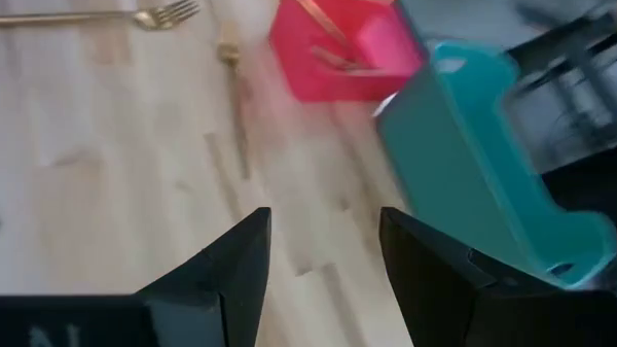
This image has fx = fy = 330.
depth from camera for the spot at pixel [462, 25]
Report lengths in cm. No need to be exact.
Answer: Approximately 281 centimeters.
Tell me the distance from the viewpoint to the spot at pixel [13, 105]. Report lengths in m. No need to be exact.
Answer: About 0.25 meters from the camera.
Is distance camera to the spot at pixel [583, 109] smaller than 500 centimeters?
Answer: yes
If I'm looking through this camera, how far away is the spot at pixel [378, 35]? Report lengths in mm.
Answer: Around 489 millimeters.
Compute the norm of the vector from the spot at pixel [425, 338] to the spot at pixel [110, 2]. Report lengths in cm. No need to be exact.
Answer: Around 39 centimeters.
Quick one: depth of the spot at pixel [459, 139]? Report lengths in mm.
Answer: It's roughly 332 millimeters from the lens.
